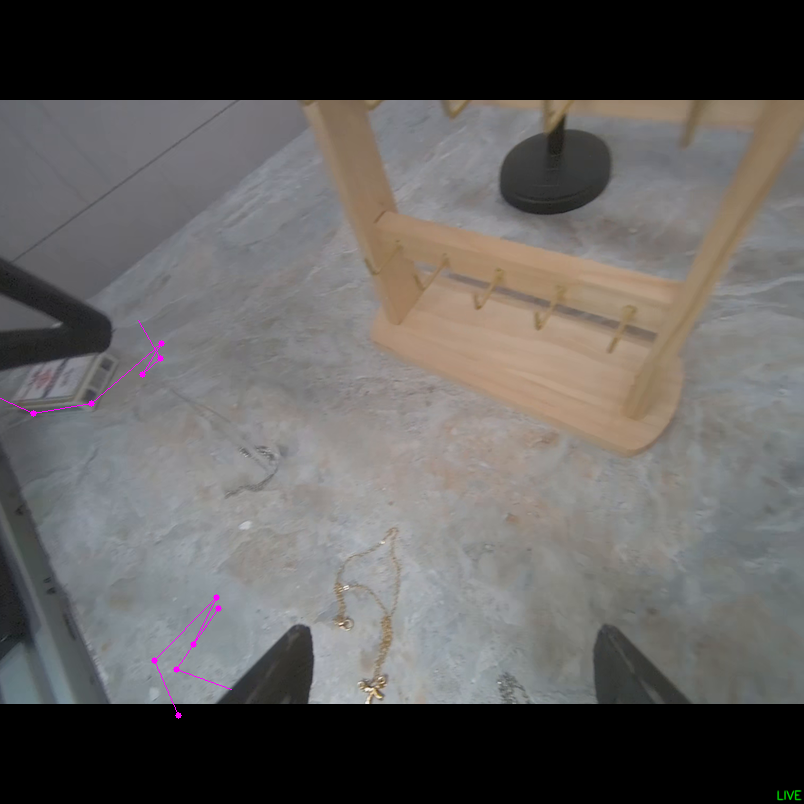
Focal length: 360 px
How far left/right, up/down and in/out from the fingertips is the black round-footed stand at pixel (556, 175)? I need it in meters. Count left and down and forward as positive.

(-0.108, -0.150, +0.388)

